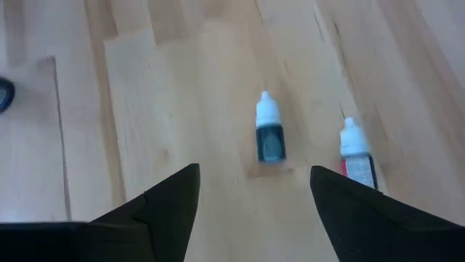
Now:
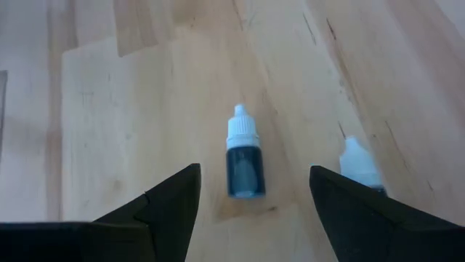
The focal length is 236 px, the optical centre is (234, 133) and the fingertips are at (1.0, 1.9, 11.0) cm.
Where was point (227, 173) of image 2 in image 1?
[257, 144]
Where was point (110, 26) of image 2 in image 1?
[145, 17]
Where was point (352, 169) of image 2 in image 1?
[349, 141]
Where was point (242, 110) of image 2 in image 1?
[267, 95]
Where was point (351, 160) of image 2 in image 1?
[348, 135]
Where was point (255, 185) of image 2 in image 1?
[280, 153]
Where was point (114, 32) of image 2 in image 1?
[149, 23]
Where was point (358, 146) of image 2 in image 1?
[353, 124]
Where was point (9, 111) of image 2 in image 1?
[62, 92]
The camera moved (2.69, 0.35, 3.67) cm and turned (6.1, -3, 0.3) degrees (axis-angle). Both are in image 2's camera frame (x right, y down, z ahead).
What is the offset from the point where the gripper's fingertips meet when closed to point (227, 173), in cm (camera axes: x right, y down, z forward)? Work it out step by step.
Same point in image 1: (257, 144)
Lens distortion: small
With the camera's turn undone = (257, 144) rotated by (-6.1, 3, -0.3) degrees = (270, 169)
Parallax in x = 270 - 227 = 43 px
Pixels from centre = 270 - 234 = 36 px
Depth = (focal length × move right - pixels from centre × move ahead) / parallax = (236 × 2.69 - 36 × 3.67) / 43 = (634.84 - 132.12) / 43 = 502.72 / 43 = 11.7 cm
Right of the camera = (x - centre x) × depth / focal length = (227 - 234) × 11.7 / 236 = -0.3 cm
Down from the camera = (y - centre y) × depth / focal length = (173 - 133) × 11.7 / 236 = 2.0 cm
Offset = (right, down, depth) - fingertips = (-0.3, 2.0, 11.7) - (1.0, 1.9, 11.0) = (-1.3, 0.1, 0.7) cm
Would the fingertips close on that exact spot? maybe
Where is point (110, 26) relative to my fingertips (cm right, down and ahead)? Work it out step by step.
Same point in image 1: (145, 17)
Lens distortion: small
With the camera's turn undone = (145, 17) rotated by (-6.1, 3, -0.3) degrees = (162, 49)
Parallax in x = 162 - 110 = 52 px
Pixels from centre = 162 - 234 = -72 px
Depth = (focal length × move right - pixels from centre × move ahead) / parallax = (236 × 2.69 - (-72) × 3.67) / 52 = (634.84 - (-264.24)) / 52 = 899.08 / 52 = 17.3 cm
Right of the camera = (x - centre x) × depth / focal length = (110 - 234) × 17.3 / 236 = -9.1 cm
Down from the camera = (y - centre y) × depth / focal length = (26 - 133) × 17.3 / 236 = -7.8 cm
Offset = (right, down, depth) - fingertips = (-9.1, -7.8, 17.3) - (1.0, 1.9, 11.0) = (-10.1, -9.7, 6.3) cm
Would the fingertips close on that exact spot? no
